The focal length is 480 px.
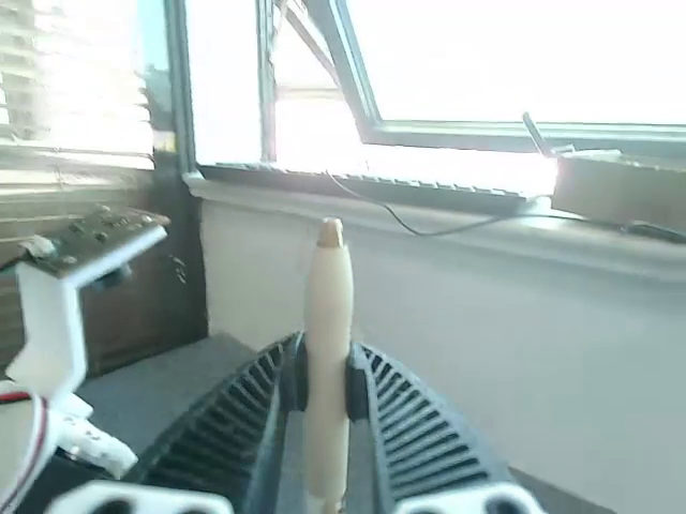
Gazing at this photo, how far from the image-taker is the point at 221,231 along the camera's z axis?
0.699m

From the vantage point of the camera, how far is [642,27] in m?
0.623

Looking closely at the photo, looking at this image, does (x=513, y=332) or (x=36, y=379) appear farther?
(x=513, y=332)

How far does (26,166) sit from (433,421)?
636 millimetres

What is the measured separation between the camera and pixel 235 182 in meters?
0.609

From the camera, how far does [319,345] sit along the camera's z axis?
0.394 feet

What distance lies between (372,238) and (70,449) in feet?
1.397

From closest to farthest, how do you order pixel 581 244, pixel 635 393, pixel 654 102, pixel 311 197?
1. pixel 581 244
2. pixel 635 393
3. pixel 311 197
4. pixel 654 102

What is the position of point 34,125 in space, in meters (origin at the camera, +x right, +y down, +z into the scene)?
(-0.375, -0.154, 0.566)

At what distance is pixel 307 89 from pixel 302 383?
1.110 m

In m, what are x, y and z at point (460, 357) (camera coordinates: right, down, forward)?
(0.116, 0.110, 0.533)

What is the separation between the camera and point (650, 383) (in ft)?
1.449

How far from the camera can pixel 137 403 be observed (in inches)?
24.77

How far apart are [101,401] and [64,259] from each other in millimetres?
569

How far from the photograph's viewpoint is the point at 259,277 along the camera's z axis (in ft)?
2.244

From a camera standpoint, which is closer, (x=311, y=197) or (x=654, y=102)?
(x=311, y=197)

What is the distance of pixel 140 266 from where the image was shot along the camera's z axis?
2.300 ft

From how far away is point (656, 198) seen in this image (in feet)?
1.226

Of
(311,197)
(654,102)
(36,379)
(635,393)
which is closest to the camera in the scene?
(36,379)

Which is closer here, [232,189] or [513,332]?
[513,332]

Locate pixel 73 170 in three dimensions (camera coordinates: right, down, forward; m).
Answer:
(-0.354, -0.109, 0.609)

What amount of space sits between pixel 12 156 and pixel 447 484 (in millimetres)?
644

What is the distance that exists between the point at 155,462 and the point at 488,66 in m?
0.803
